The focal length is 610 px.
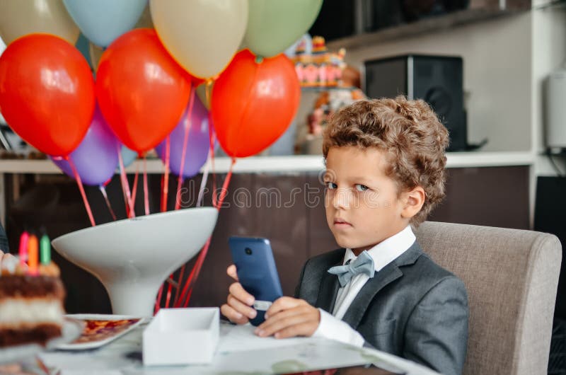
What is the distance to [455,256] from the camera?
3.56 feet

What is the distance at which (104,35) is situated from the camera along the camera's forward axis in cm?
164

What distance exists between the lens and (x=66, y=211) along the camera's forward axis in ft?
8.11

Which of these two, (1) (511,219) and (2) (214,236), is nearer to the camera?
(2) (214,236)

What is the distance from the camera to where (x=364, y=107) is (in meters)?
1.11

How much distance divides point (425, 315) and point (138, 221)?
809mm

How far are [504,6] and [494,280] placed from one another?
213 centimetres

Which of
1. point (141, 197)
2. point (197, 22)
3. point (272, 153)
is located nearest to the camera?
point (197, 22)

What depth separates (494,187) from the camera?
2.80 m

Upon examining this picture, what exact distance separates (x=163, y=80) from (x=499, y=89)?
2004 mm

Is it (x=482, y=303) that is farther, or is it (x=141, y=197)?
(x=141, y=197)

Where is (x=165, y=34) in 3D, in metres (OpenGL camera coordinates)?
(-0.30, 0.39, -1.54)

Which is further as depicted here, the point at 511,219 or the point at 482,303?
the point at 511,219

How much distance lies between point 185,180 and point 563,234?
1.58 m

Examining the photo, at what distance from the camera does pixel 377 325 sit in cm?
98

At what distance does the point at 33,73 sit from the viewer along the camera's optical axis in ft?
4.88

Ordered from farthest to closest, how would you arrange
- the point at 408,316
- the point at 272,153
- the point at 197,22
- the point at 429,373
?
the point at 272,153 → the point at 197,22 → the point at 408,316 → the point at 429,373

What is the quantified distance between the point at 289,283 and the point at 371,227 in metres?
1.40

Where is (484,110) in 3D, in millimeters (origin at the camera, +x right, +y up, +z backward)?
(1036, 394, -3104)

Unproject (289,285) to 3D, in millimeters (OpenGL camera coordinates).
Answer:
(27, -391, -2418)

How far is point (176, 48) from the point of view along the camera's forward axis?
1.54 metres

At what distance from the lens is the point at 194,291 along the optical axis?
7.77ft

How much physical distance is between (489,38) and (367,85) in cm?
66
